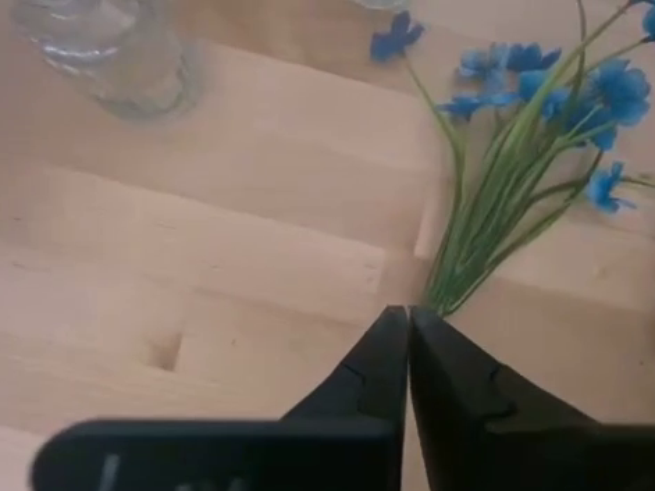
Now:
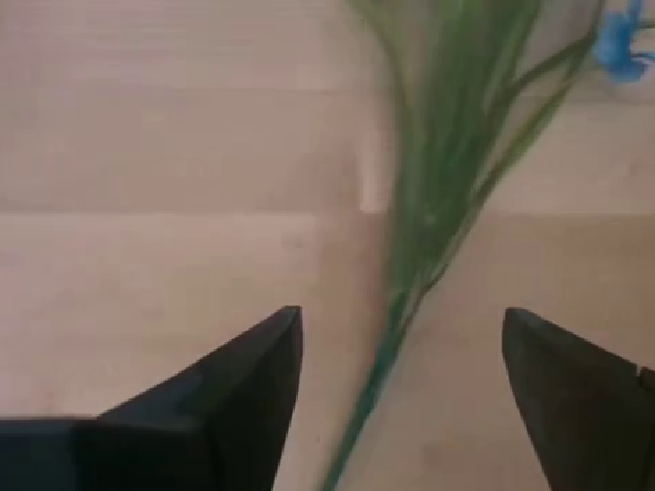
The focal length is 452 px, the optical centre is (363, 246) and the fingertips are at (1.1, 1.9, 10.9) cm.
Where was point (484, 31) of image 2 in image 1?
[520, 158]
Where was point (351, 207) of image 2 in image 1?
[409, 250]
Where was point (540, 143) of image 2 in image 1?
[542, 237]
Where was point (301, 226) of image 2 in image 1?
[373, 254]
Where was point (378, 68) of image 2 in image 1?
[446, 168]
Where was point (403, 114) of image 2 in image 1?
[457, 198]
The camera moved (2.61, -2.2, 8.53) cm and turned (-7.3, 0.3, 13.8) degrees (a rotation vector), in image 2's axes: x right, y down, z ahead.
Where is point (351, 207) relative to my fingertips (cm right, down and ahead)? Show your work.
Same point in image 1: (409, 250)
Lens distortion: small
With the camera's turn undone = (409, 250) rotated by (7.3, -0.3, -13.8) degrees = (400, 182)
Parallax in x = 400 - 351 = 49 px
Pixels from centre = 400 - 363 = 37 px
Depth = (focal length * move right - pixels from centre * move ahead) / parallax = (452 * 2.61 - 37 * 8.53) / 49 = (1179.72 - 315.61) / 49 = 864.11 / 49 = 17.6 cm
Right of the camera = (x - centre x) * depth / focal length = (351 - 363) * 17.6 / 452 = -0.5 cm
Down from the camera = (y - centre y) * depth / focal length = (207 - 246) * 17.6 / 452 = -1.5 cm
From the fingertips = (right, down, depth) - fingertips = (-0.5, -1.5, 17.6) - (1.1, 1.9, 10.9) = (-1.6, -3.4, 6.7) cm
Between the fingers? no
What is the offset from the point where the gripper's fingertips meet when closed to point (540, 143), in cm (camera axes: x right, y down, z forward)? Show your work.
Same point in image 1: (542, 237)
Lens distortion: small, but there's too little parallax to triangulate reliably
Depth by eye ~ 18.7 cm
Right of the camera = (x - centre x) * depth / focal length = (540 - 363) * 18.7 / 452 = 7.3 cm
Down from the camera = (y - centre y) * depth / focal length = (143 - 246) * 18.7 / 452 = -4.3 cm
From the fingertips = (right, down, depth) - fingertips = (7.3, -4.3, 18.7) - (1.1, 1.9, 10.9) = (6.2, -6.2, 7.8) cm
Between the fingers? no
